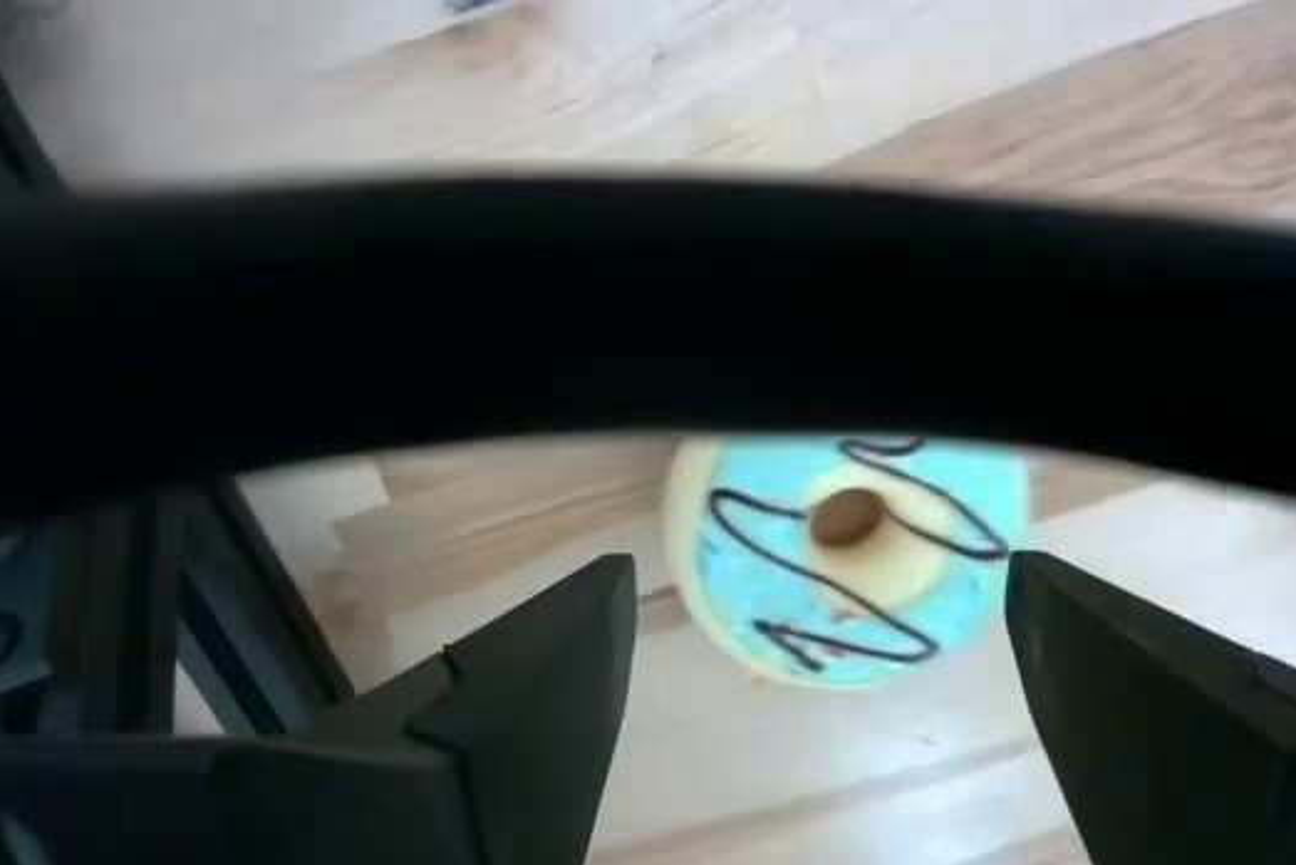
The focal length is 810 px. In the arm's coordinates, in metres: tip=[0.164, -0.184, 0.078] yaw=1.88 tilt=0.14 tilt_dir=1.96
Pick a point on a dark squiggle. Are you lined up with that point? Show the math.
Dark squiggle: pixel (863, 449)
Spot straight below the gripper: (761, 442)
Offset right in the picture ≈ 0.022 m
Offset up in the picture ≈ -0.002 m
Picture right, in the arm's axes = (cos(yaw), sin(yaw)) = (cos(1.88), sin(1.88)) = (-0.304, 0.953)
Picture up, in the arm's axes = (-sin(yaw), cos(yaw)) = (-0.953, -0.304)
Move = offset right · picture right + offset up · picture up = 0.022 · (-0.304, 0.953) + (-0.002) · (-0.953, -0.304) = (-0.005, 0.022) m
New position = tip + move = (0.164, -0.184) + (-0.005, 0.022) = (0.159, -0.162) m
Length of the move = √((-0.005)² + 0.022²) = 0.023 m
Lined up (within 0.02 m)? 0.023 ≥ 0.02, so no
